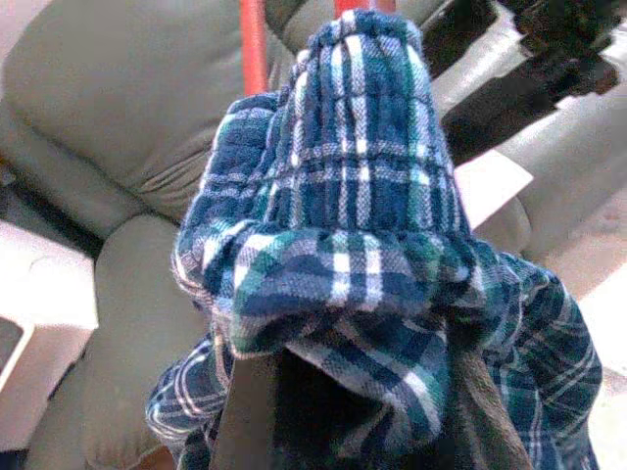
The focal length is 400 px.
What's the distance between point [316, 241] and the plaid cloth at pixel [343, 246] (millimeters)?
Looks like 4 mm.
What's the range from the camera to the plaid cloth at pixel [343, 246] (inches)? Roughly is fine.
It's about 2 in away.
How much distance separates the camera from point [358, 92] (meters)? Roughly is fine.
Around 0.06 m.
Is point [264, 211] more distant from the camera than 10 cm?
nope
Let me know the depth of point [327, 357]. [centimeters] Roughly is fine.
The camera is 6 cm from point [327, 357].
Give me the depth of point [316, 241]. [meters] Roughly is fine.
Approximately 0.06 m.
